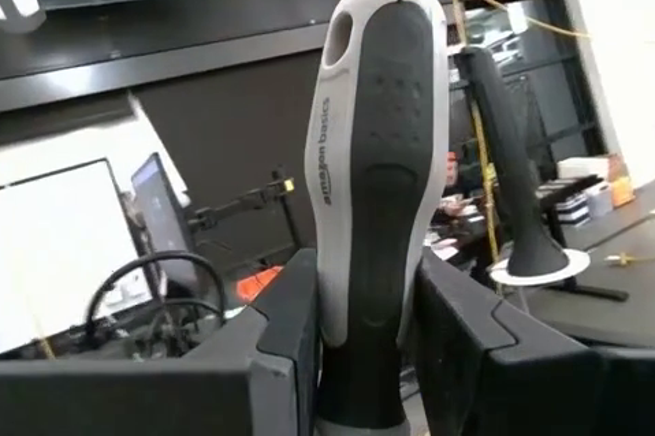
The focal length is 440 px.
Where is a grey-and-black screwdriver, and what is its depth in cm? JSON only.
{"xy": [376, 163], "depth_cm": 8.5}
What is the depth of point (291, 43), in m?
3.558
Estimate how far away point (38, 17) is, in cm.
199.2
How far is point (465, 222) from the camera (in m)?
2.612
